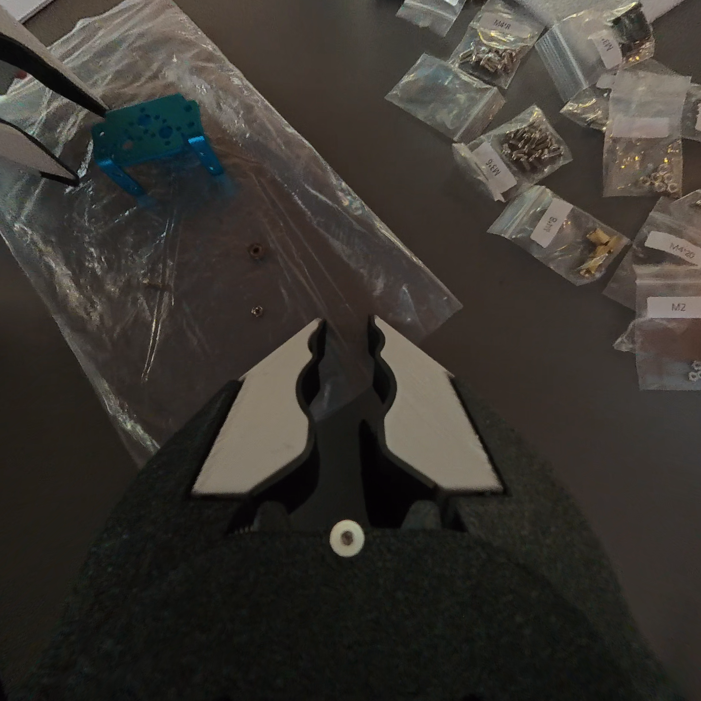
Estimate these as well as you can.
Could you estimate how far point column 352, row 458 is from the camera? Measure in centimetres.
14.4 centimetres
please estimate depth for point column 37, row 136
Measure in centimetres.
18.8 centimetres
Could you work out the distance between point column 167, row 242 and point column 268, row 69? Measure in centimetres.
12.9 centimetres
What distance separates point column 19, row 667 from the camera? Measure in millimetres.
136 millimetres
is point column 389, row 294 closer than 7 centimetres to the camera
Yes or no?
No
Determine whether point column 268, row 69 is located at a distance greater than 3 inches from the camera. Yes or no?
Yes
